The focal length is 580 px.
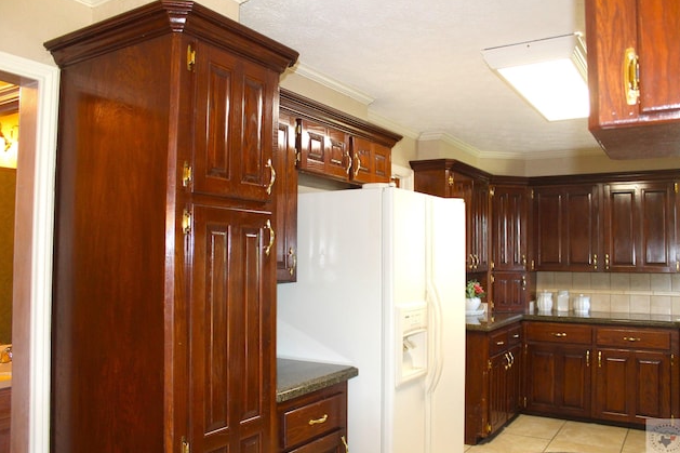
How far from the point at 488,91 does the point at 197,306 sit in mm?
2652

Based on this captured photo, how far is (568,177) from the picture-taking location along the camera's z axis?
5676 mm

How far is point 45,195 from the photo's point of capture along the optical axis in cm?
220

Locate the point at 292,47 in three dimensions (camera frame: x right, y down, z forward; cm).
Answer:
(-25, -95, 309)

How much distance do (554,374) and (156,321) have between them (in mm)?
4401

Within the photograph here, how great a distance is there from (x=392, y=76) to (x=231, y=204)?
1.80m

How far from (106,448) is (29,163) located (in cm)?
109

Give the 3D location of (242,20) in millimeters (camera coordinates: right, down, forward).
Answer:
(-461, -978, 2753)

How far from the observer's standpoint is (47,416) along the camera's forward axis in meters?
2.20

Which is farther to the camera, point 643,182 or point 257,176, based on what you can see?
point 643,182

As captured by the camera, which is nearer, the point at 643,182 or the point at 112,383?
the point at 112,383

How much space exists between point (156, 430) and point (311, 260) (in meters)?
1.41

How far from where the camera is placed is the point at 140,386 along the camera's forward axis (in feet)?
6.34

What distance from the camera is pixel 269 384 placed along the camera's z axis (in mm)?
2277

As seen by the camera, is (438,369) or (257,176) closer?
(257,176)

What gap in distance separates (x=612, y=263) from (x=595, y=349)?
2.89ft

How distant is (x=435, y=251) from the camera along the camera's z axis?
134 inches

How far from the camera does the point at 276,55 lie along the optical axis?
2271 millimetres

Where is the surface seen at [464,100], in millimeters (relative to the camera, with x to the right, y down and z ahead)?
(869, -885, 4062)

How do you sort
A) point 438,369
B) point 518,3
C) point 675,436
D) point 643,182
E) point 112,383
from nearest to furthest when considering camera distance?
point 112,383
point 518,3
point 438,369
point 675,436
point 643,182

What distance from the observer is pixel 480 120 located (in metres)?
4.67

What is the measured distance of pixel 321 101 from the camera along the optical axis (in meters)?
3.64

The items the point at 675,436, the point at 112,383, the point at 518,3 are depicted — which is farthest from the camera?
the point at 675,436
